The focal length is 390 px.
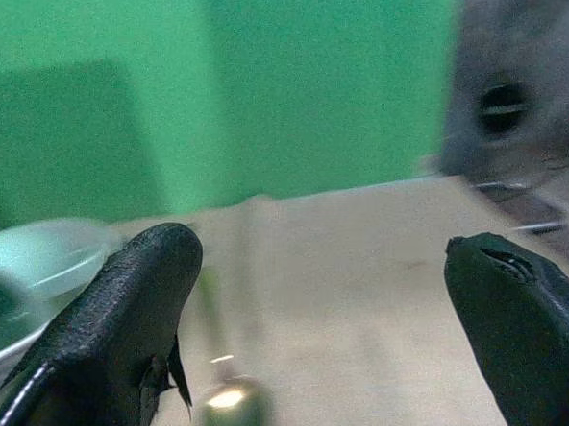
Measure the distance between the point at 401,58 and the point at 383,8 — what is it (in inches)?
2.20

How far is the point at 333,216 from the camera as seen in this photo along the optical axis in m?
0.437

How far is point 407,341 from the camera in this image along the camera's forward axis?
0.279m

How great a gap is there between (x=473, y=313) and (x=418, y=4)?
42.0 centimetres

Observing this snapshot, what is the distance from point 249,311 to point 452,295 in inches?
9.37

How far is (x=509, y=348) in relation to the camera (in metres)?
0.074

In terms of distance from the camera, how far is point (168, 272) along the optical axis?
3.22 inches

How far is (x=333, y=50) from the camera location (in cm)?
41.8

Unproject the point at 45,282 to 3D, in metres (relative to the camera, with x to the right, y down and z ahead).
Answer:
(-0.147, 0.043, 0.242)

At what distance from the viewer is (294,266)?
0.365m

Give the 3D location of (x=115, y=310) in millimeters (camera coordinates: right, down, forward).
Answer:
(-27, 16, 63)

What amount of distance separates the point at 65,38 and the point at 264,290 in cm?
30.2

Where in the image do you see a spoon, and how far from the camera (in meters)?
(232, 400), 0.248 meters

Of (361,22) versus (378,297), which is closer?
(378,297)

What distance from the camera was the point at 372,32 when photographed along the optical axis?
0.417 m

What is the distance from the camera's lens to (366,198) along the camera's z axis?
18.32 inches

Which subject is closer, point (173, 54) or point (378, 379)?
point (378, 379)

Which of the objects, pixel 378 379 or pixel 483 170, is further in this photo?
pixel 483 170
